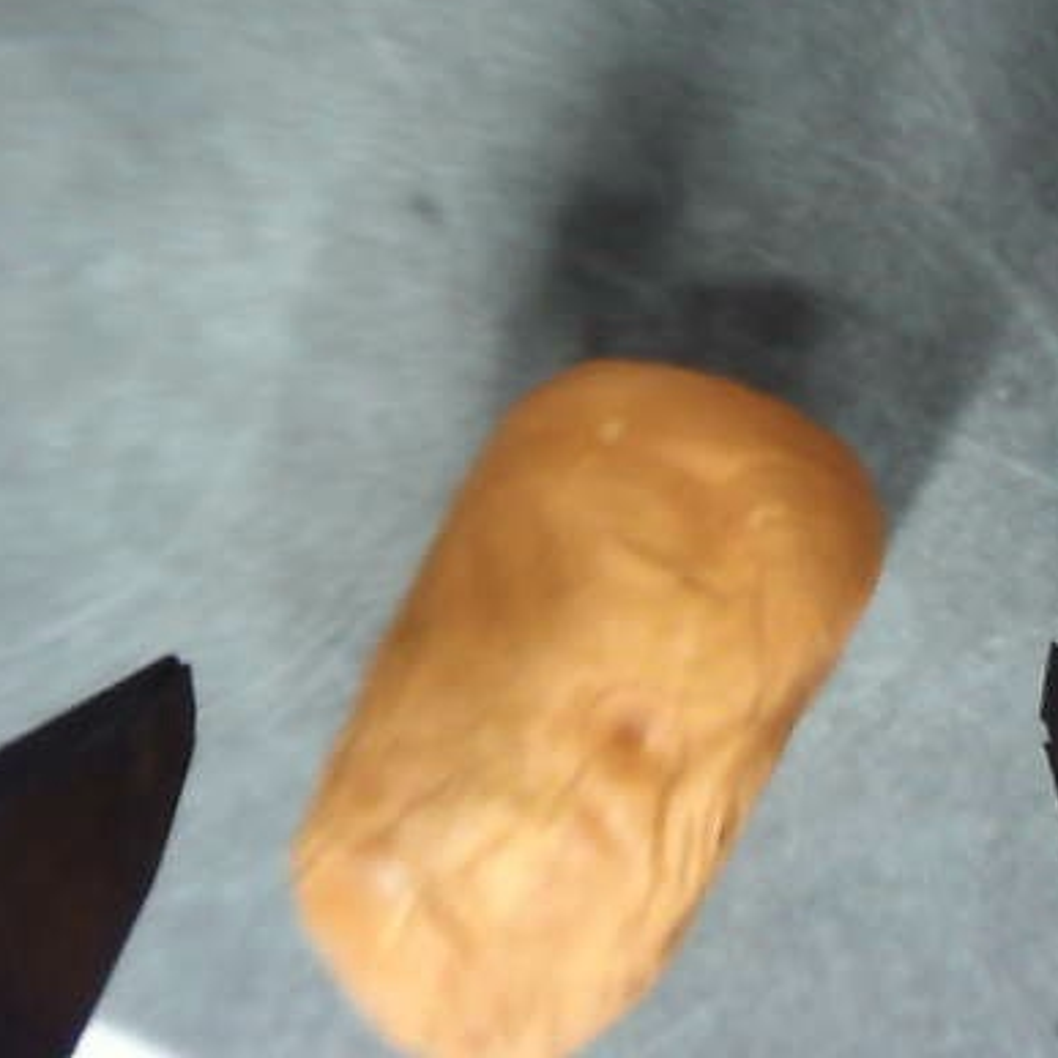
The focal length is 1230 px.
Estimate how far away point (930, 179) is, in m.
0.157
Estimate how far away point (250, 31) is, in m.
0.164
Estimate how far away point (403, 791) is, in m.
0.130
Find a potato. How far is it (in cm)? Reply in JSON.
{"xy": [591, 690], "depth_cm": 12.4}
